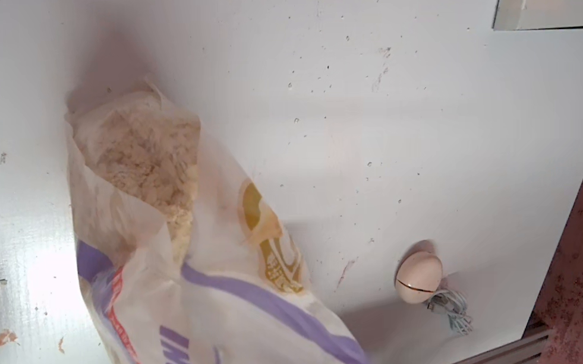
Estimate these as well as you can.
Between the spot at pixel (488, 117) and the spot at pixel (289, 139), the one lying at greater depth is the spot at pixel (488, 117).
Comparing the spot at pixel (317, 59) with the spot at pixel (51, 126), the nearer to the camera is the spot at pixel (51, 126).
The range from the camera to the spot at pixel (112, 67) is 22.2 cm.
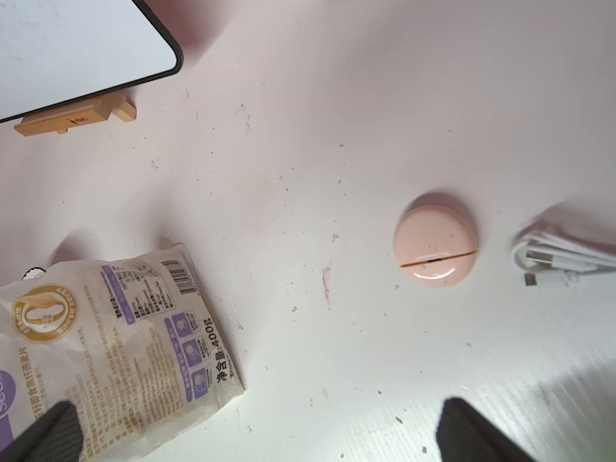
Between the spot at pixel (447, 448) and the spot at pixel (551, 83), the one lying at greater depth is the spot at pixel (551, 83).
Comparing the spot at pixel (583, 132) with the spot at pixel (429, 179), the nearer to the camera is the spot at pixel (583, 132).
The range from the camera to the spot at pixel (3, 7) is 28.9 cm.
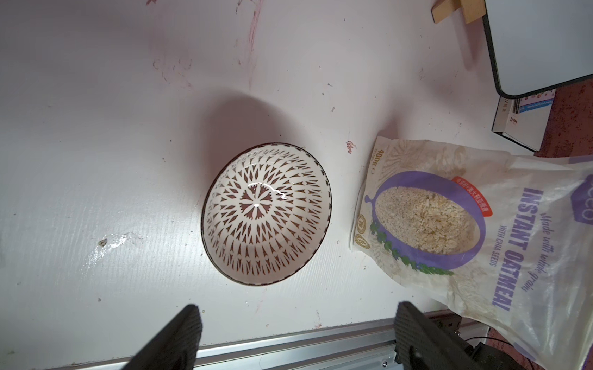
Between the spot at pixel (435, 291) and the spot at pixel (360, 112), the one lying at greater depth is the spot at pixel (360, 112).
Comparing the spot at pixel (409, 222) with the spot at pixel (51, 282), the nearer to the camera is the spot at pixel (51, 282).
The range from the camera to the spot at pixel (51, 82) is 16.0 cm.
